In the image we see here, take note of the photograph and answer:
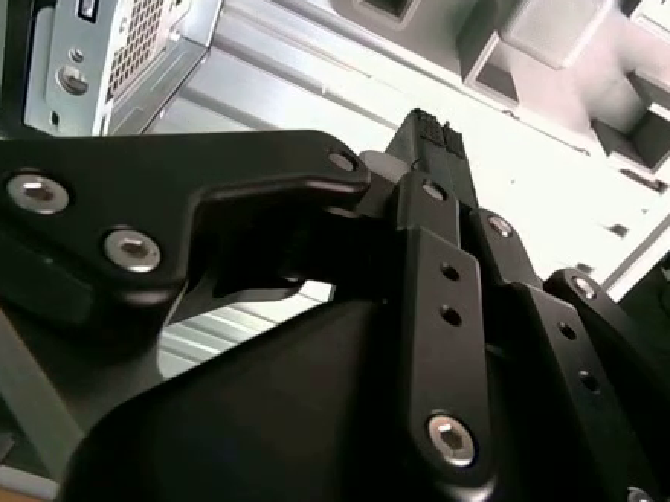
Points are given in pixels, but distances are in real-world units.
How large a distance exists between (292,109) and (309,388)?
323 millimetres

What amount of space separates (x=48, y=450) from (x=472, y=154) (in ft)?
1.144

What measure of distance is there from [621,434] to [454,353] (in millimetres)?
28

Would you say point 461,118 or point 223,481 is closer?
point 223,481

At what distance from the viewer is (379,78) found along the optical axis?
363mm

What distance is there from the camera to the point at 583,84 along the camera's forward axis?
0.343 m

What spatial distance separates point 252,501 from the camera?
61 millimetres

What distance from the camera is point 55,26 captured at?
0.185m

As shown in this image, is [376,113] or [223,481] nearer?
[223,481]

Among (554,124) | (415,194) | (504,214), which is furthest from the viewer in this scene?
(504,214)

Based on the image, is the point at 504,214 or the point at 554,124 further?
the point at 504,214

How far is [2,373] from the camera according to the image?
3.10 inches

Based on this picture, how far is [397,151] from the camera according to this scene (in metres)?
0.165

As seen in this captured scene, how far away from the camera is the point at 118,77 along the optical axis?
22.8 centimetres

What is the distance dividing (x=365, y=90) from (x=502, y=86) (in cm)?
8.5

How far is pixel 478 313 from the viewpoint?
0.307 feet

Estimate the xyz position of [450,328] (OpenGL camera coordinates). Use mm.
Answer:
(17, -11, -87)

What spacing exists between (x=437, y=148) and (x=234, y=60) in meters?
0.241

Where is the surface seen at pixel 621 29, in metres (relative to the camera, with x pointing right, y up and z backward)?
(0.157, 0.121, -0.321)

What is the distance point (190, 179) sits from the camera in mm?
94

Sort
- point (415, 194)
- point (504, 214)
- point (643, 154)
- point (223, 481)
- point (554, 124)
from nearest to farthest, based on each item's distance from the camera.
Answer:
point (223, 481) < point (415, 194) < point (643, 154) < point (554, 124) < point (504, 214)

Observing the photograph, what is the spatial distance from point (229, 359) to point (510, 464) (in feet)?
0.132

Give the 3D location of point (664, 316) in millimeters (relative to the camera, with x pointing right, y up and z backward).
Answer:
(857, -170, -1507)
